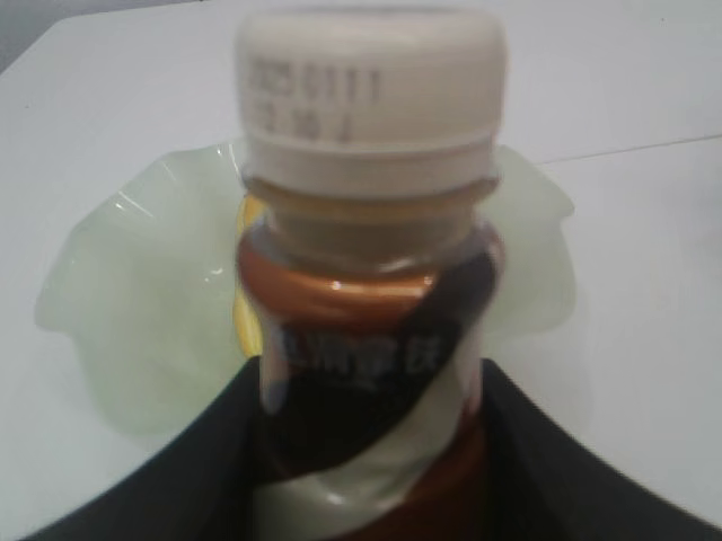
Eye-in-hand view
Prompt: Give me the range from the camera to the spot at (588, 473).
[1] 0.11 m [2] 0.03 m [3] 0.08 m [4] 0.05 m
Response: 3

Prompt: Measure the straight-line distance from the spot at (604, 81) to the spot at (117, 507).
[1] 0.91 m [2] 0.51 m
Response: 2

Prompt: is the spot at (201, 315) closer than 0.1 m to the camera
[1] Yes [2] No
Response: 2

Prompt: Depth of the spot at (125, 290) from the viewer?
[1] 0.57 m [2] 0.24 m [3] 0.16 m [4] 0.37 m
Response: 2

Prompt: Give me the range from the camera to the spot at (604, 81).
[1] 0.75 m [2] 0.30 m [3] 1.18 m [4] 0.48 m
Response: 4

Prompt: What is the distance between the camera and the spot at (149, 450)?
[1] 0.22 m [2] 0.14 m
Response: 1

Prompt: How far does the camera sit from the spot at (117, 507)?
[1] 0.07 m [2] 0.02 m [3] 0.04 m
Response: 1

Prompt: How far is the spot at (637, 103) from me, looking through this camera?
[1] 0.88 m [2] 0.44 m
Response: 2

